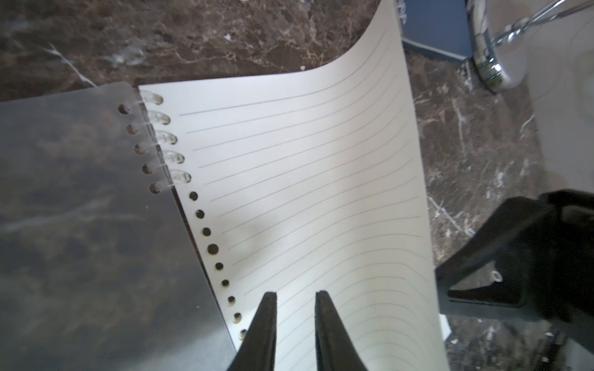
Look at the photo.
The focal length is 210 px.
Along its own axes, the gripper should go toward the small white notebook at (298,147) by 0.2 centimetres right and 4.4 centimetres up.
Ignoring sideways offset, the small white notebook at (298,147) is ahead of the fingertips along the approach axis by 8.0 centimetres.
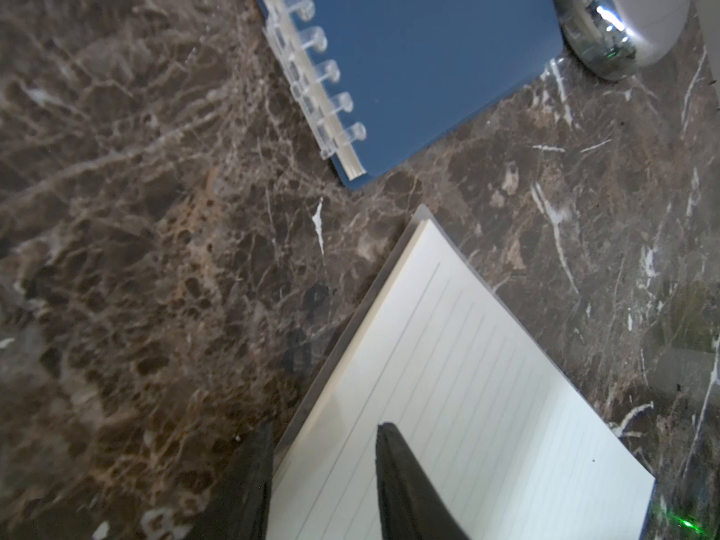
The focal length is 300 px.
Along its own axes, the gripper should go toward the dark-blue notebook at (397,68) by 2.7 centimetres right and 9.9 centimetres up.
Ignoring sideways offset, the small white notebook at (442,368) is ahead of the fingertips along the approach axis by 3.5 centimetres.
